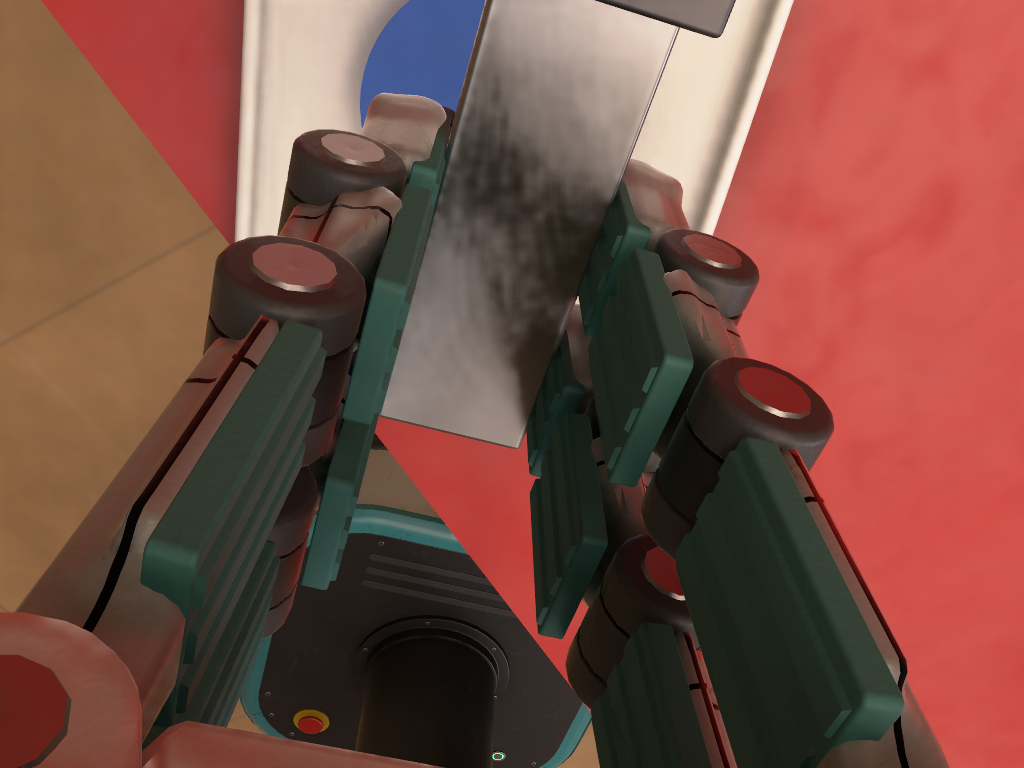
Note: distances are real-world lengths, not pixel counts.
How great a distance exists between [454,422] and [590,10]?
71 millimetres

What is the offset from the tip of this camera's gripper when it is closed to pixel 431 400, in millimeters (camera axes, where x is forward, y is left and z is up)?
(12, 10, -14)

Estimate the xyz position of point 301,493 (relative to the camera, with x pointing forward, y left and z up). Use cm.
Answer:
(10.9, 2.4, -1.3)

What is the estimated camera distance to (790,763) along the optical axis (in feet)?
0.25

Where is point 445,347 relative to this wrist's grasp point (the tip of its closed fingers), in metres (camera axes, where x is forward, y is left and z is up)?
(0.006, 0.007, -0.005)

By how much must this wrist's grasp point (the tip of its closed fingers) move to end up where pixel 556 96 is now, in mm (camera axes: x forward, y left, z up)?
(-16, -10, 29)

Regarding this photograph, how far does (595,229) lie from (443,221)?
0.075ft

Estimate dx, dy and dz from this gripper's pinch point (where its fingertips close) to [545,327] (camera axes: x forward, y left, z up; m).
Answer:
(0.004, -0.009, -0.002)

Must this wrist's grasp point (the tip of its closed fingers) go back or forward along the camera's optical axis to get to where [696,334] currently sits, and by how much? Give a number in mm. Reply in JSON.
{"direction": "back", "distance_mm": 35}

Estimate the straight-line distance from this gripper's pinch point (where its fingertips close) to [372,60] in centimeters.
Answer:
11.6

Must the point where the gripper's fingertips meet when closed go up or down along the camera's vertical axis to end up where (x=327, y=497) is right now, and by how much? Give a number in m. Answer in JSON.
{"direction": "down", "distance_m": 0.025}

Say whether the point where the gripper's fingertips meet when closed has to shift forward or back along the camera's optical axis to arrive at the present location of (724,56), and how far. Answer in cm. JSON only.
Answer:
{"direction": "forward", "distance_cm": 9.4}

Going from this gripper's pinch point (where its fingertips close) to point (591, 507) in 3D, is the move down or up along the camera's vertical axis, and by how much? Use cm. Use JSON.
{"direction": "down", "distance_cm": 2.7}

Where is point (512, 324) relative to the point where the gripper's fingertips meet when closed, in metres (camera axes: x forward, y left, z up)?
(0.004, -0.004, -0.001)

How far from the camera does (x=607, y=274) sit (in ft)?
0.45

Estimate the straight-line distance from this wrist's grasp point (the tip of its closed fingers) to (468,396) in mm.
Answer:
18

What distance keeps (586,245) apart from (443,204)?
0.89 inches

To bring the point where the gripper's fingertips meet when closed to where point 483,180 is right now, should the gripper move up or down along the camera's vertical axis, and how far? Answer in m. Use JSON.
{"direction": "up", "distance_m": 0.019}

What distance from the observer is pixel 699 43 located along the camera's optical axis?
241 millimetres

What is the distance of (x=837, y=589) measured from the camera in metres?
0.08
